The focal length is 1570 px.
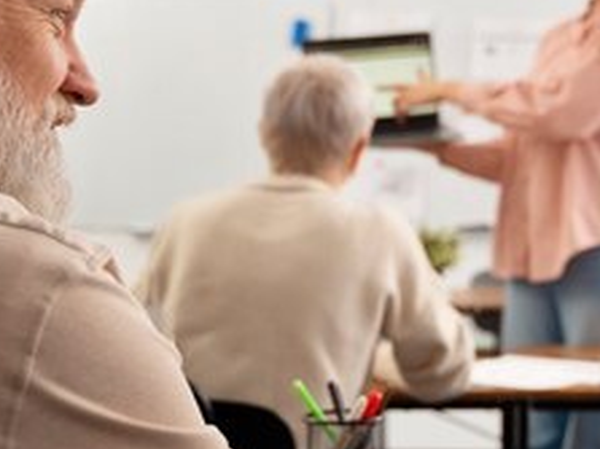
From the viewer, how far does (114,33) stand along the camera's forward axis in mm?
5787

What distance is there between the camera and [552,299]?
4008mm

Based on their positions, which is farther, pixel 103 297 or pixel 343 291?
pixel 343 291

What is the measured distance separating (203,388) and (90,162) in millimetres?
3076

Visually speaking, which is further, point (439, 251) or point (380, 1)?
point (380, 1)

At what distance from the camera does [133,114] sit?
5.75m

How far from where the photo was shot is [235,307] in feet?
9.23

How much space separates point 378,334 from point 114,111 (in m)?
3.07

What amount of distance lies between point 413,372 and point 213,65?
117 inches

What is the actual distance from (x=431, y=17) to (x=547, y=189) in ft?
5.53

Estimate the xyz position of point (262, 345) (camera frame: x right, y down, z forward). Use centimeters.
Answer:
(-6, 21, 280)

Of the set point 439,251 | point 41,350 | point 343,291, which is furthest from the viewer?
point 439,251

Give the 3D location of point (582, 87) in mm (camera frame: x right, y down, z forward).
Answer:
(724, -354, 3995)

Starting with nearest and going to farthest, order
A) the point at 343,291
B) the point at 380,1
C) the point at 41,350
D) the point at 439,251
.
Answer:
the point at 41,350
the point at 343,291
the point at 439,251
the point at 380,1

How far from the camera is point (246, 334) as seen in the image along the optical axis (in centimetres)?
281

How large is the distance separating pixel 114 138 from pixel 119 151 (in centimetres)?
5

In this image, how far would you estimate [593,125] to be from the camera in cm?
403

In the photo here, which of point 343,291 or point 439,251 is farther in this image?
point 439,251

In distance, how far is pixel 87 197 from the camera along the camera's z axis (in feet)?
19.0

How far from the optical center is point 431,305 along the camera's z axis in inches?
114

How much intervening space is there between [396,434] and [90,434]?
4676mm

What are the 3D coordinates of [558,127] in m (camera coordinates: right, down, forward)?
(0.67, -0.25, 4.05)

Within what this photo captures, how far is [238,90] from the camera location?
571 cm
